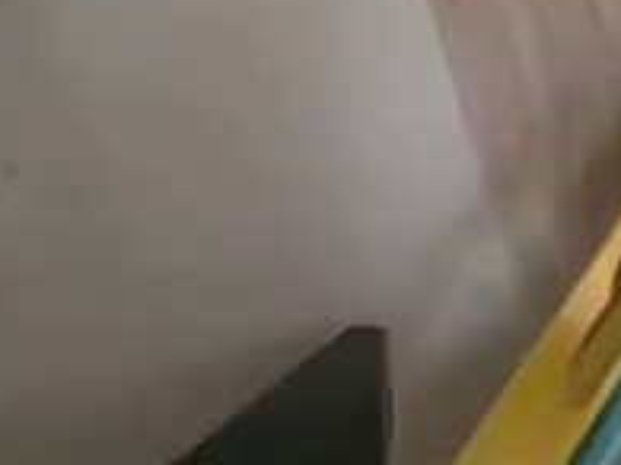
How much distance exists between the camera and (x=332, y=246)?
108 mm

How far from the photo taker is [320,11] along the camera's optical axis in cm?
10.8

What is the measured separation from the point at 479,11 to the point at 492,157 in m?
0.017

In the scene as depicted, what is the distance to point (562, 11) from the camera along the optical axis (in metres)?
0.126

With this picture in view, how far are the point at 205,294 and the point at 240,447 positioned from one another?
0.025 meters

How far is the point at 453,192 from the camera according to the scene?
116 millimetres

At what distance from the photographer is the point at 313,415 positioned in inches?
3.27

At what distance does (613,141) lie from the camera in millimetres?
130

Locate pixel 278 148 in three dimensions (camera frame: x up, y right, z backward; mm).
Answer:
(9, -3, -105)

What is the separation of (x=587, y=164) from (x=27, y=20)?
7.0 centimetres

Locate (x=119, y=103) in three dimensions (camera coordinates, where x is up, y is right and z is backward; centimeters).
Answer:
(1.2, -1.7, -9.6)

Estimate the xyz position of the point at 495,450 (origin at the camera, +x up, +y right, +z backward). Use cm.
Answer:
(-2.2, 1.9, -10.4)

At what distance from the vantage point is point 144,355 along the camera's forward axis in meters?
0.097

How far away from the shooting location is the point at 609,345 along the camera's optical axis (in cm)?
11.2

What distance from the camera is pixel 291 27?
106 millimetres
